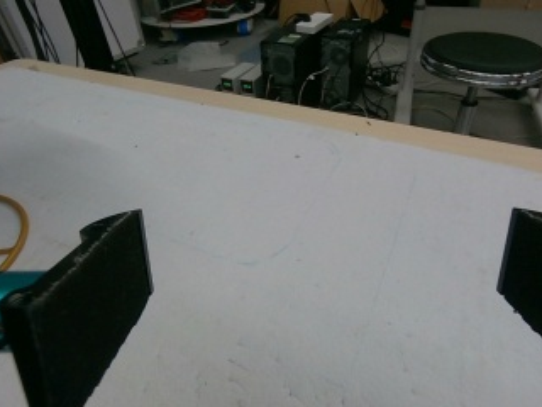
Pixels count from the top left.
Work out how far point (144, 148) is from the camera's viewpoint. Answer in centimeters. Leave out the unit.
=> 37.8
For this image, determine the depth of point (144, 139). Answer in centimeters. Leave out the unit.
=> 39.0
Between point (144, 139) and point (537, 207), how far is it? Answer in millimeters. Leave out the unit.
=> 365
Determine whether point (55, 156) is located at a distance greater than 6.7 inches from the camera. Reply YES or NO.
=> YES
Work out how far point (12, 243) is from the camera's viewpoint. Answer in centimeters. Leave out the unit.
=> 28.8
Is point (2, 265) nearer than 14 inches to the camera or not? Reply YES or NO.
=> YES
